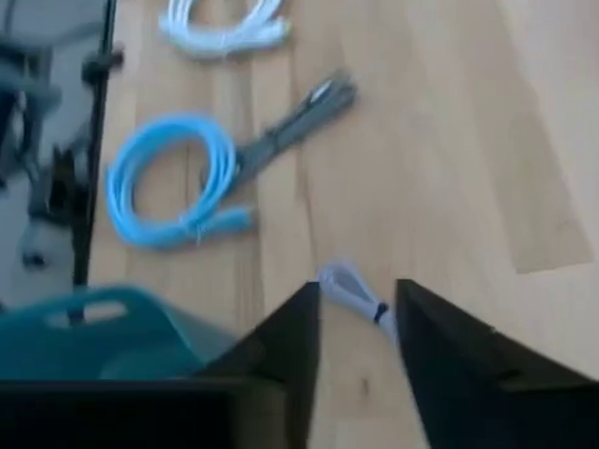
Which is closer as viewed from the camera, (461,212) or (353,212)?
(461,212)

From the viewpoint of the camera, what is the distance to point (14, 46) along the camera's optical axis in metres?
1.18

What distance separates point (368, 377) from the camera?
282mm

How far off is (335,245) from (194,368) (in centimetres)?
15.1

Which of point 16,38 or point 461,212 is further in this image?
point 16,38

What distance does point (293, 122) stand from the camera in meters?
0.36

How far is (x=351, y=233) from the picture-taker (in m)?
0.32

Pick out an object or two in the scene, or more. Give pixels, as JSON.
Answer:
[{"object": "cable", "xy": [352, 287]}]

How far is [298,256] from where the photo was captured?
0.33 m

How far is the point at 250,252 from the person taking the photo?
1.140 feet

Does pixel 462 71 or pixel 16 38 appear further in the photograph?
pixel 16 38

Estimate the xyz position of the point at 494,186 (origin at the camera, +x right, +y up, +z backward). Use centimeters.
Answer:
(14.5, 2.8, -29.2)

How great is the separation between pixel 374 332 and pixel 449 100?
0.645 ft

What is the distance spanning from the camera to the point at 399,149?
32.9 cm

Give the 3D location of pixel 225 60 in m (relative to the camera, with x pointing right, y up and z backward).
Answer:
(-0.078, 0.174, -0.431)

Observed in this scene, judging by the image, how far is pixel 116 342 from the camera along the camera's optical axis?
1.075 feet

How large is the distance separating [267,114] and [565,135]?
25.1 cm

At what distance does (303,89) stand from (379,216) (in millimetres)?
151
